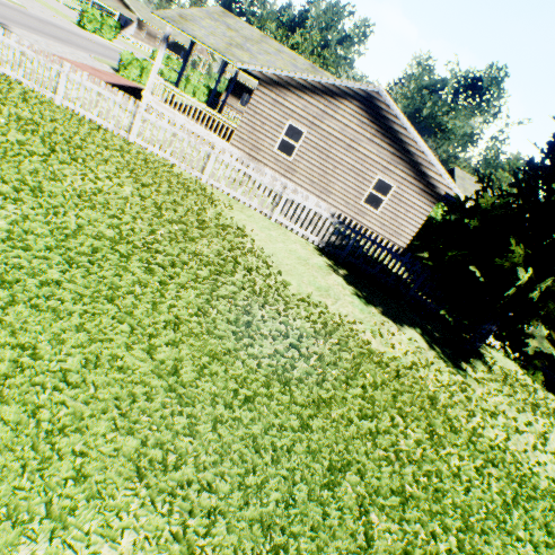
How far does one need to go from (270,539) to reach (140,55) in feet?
214

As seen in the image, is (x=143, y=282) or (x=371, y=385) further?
(x=371, y=385)

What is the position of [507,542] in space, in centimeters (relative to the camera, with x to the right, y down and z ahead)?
(291, 334, 452)

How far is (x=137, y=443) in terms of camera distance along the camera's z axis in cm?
322

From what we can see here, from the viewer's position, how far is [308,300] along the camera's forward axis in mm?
7517

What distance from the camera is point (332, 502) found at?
12.3ft

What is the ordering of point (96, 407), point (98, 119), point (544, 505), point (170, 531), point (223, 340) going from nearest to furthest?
point (170, 531) < point (96, 407) < point (223, 340) < point (544, 505) < point (98, 119)

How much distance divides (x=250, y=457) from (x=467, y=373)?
7047 millimetres

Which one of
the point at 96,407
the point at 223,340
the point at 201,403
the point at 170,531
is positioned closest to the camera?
the point at 170,531

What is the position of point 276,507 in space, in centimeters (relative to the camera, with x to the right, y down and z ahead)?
(1, 209, 337)

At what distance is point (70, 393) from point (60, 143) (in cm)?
689

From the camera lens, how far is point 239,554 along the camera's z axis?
2.90 meters

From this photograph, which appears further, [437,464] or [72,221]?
[72,221]

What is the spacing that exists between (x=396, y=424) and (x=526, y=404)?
5.60 meters

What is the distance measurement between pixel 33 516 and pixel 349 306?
270 inches

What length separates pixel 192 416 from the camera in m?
3.74

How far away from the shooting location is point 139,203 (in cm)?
736

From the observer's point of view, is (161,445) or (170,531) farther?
(161,445)

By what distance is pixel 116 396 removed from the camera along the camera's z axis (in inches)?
138

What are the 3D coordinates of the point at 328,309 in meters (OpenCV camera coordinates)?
(1.12, 0.68, 7.74)

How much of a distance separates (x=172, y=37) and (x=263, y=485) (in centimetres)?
8585

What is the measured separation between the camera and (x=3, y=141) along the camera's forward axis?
689 centimetres

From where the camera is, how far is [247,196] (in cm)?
1219
